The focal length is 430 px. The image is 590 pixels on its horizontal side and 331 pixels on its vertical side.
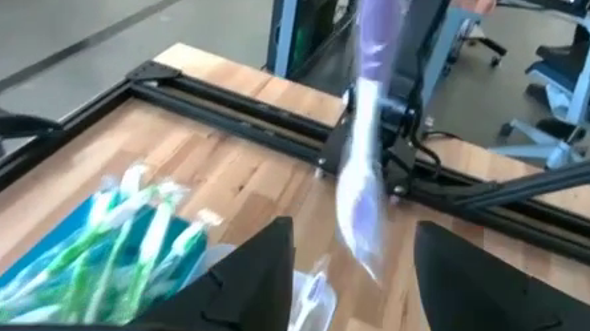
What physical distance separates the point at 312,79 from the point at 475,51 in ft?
5.17

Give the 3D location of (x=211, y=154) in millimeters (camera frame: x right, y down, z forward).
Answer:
(-113, -14, 597)

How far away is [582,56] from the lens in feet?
5.84

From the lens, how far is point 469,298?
7.4cm

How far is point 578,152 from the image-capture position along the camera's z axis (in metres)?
2.17

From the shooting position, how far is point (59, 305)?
352 millimetres

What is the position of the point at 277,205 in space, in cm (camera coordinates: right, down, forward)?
(-2.2, 5.0, 54.3)

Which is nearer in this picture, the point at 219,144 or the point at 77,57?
the point at 219,144

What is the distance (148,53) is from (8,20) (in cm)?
84.0

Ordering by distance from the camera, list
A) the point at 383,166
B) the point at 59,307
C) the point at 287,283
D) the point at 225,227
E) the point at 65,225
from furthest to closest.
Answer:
the point at 383,166 → the point at 225,227 → the point at 65,225 → the point at 59,307 → the point at 287,283

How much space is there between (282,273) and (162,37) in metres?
2.82

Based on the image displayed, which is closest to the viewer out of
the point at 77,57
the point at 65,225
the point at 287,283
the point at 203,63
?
the point at 287,283

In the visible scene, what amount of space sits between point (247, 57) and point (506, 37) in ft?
7.31

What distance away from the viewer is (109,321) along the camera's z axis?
1.181 ft

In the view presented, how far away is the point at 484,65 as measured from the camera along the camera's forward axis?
9.841 ft

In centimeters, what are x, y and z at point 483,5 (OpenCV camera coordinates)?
(65.1, -55.1, 145.7)

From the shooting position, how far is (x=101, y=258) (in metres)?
0.38

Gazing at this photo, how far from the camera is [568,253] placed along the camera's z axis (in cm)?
54.5

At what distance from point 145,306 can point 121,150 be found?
26.9 cm

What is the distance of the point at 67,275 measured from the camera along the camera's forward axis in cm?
36.4

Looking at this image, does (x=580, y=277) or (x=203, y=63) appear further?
(x=203, y=63)

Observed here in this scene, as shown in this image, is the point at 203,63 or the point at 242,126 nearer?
the point at 242,126

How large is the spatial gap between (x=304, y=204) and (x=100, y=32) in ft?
8.23
